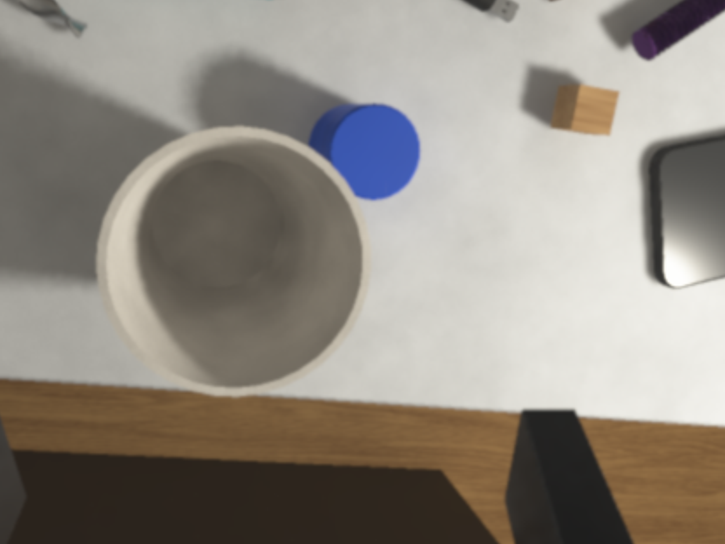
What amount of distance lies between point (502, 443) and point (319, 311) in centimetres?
89.3

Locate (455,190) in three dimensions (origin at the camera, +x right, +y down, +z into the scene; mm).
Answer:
(44, -39, 373)

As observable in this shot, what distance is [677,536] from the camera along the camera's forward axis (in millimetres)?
1234

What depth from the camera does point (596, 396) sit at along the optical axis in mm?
416

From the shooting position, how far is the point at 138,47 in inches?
12.80

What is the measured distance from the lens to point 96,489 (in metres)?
0.884

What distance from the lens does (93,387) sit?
37.69 inches

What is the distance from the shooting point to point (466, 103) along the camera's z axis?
1.201 ft

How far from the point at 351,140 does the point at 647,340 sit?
20.8cm

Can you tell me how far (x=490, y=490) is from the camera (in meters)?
1.132

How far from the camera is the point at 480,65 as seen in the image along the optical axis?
1.194 ft

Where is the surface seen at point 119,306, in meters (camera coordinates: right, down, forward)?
(-0.080, 0.011, 0.251)
